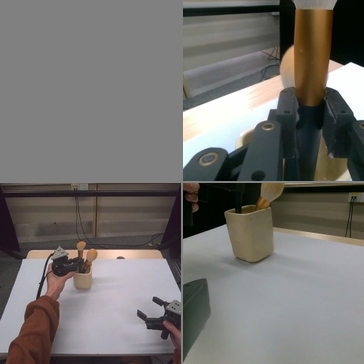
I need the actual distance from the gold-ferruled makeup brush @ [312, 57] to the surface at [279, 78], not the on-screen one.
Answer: 1.3 feet
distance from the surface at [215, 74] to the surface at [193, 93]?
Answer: 1.0 feet
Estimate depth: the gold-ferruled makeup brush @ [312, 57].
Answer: 0.3 feet
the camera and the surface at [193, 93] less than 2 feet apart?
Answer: nope
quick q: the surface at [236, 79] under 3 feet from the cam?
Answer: nope
